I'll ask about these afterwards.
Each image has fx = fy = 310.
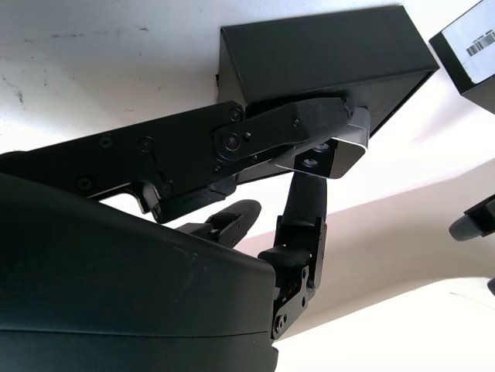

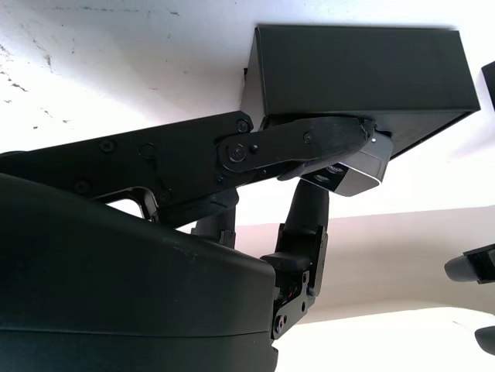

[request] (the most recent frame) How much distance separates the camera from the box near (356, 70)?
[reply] ~0.11 metres
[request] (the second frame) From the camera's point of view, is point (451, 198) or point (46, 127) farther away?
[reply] Point (451, 198)
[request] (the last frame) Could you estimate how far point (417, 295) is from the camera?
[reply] ~1.05 metres
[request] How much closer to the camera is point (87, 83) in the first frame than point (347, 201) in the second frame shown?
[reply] 0.41 metres
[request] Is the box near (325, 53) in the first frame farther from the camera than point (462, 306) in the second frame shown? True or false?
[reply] False
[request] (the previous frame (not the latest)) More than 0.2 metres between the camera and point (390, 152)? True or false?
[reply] True
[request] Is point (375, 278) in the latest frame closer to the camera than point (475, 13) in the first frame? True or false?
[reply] False
